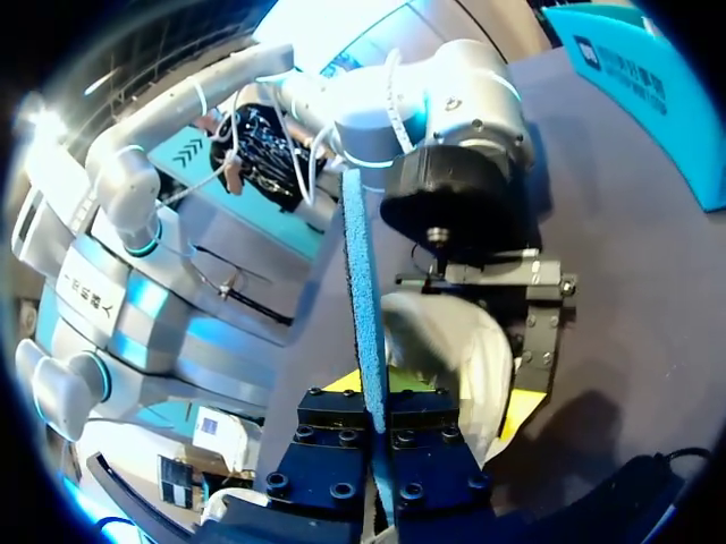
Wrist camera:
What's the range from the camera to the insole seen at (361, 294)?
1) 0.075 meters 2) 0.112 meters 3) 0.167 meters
1
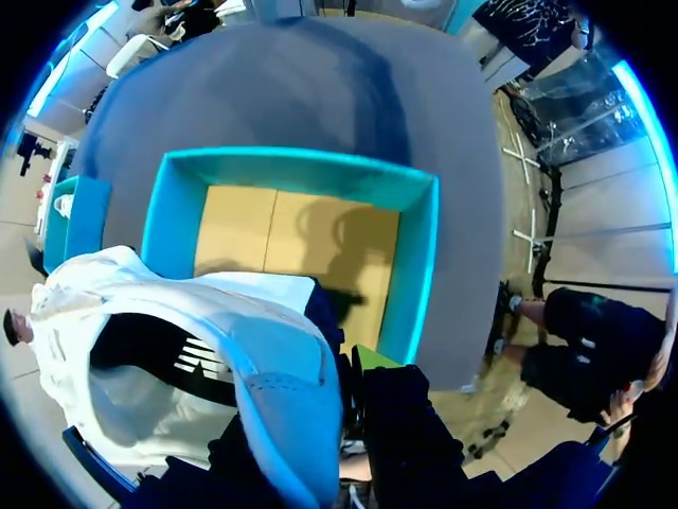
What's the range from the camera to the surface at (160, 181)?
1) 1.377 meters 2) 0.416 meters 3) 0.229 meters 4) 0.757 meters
3
